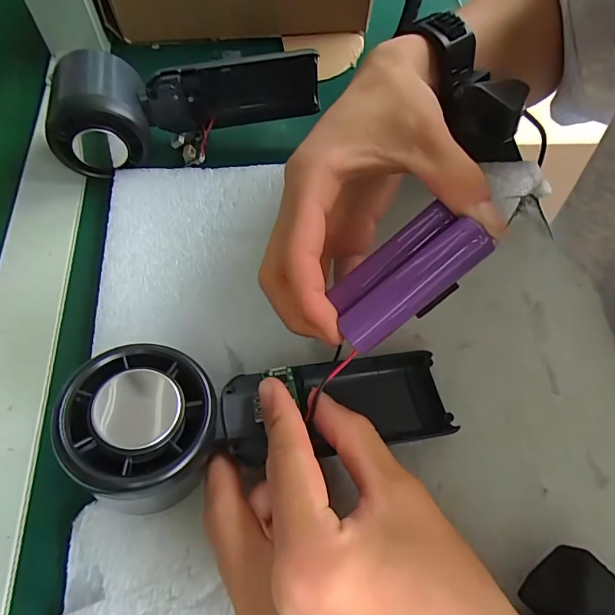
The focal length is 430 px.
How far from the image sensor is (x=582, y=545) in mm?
194

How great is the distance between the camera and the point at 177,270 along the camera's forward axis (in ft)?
0.81

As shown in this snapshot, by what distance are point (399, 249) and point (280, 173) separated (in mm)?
125

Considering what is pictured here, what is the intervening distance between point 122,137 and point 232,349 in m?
0.14

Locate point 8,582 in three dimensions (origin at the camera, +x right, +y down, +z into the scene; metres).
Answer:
(-0.129, 0.119, 0.187)

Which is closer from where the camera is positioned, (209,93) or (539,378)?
(539,378)

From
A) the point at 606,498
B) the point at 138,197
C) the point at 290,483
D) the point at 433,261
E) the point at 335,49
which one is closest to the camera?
the point at 290,483

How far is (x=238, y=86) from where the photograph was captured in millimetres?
270

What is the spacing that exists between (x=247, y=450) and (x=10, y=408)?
0.13 meters

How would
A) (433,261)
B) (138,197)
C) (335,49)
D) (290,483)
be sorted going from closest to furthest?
(290,483), (433,261), (138,197), (335,49)

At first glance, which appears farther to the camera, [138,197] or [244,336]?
[138,197]

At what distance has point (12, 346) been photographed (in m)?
0.23

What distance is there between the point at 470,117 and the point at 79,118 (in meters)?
0.21

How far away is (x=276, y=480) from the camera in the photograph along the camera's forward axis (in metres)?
0.14

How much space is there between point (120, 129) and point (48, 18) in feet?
0.46

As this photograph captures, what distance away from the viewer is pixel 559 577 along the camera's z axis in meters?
0.17

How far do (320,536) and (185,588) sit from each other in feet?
0.30

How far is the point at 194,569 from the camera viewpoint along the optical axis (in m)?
0.18

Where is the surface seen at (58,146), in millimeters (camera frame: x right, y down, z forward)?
(-144, -93, 250)

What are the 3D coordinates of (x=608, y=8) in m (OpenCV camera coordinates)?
(0.176, -0.175, 0.254)

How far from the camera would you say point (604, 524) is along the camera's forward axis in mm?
199

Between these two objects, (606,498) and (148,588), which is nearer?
(148,588)

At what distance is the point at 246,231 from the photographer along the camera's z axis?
10.15 inches
